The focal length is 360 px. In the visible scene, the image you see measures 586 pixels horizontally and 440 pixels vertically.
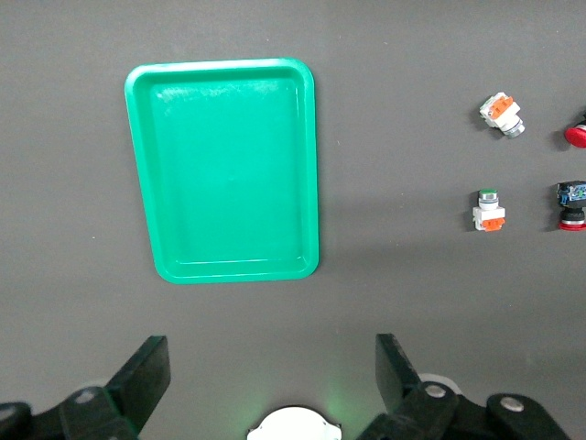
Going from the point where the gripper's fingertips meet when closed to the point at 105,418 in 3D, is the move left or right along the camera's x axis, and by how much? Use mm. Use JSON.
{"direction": "left", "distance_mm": 39}

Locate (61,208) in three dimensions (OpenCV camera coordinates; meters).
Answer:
(-0.376, -0.025, 0.565)

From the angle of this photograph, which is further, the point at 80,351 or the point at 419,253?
the point at 80,351

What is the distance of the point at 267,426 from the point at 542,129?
2.291 feet

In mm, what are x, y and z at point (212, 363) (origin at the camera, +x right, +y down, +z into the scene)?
(-155, 260, 659)

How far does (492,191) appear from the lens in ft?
1.798

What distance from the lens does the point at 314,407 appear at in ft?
2.278

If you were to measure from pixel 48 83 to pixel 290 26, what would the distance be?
1.179 feet

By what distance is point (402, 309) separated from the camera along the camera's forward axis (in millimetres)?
630

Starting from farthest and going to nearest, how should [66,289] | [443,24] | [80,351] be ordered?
1. [80,351]
2. [66,289]
3. [443,24]

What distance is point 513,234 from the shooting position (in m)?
0.590

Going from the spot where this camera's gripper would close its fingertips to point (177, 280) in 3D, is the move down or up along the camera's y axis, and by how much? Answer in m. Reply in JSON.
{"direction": "down", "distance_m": 0.031}

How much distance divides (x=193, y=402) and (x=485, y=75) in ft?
2.492

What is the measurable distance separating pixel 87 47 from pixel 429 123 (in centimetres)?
50.7

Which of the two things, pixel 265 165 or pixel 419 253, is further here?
pixel 419 253

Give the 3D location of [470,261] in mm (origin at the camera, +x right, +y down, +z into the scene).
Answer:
(298, 65, 604)

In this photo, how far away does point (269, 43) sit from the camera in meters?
0.497

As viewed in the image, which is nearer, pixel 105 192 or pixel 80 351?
pixel 105 192

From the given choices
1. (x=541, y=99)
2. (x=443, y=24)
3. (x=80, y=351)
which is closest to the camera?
(x=443, y=24)

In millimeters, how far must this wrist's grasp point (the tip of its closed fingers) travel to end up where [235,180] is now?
419

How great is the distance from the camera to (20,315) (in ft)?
2.048

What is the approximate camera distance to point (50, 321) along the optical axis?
2.061 feet

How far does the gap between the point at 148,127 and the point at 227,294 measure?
11.70 inches

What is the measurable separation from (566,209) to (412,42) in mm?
360

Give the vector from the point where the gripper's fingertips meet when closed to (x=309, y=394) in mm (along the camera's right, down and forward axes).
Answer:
(38, 268, 520)

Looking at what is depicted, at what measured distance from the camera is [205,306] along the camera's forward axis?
0.622 meters

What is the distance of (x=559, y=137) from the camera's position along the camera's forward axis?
0.542 m
